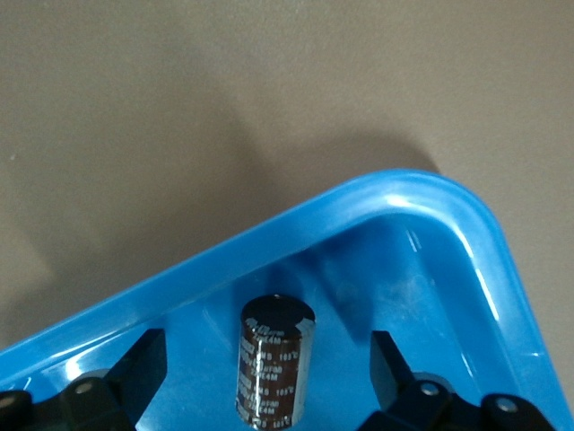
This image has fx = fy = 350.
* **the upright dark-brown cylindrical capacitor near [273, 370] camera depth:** 12.9 cm.
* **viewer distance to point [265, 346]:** 12.7 cm.
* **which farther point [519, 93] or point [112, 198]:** Point [112, 198].
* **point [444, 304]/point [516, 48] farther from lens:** Point [444, 304].
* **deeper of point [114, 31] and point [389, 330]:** Point [389, 330].
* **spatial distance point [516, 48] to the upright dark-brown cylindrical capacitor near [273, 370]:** 14.0 cm.
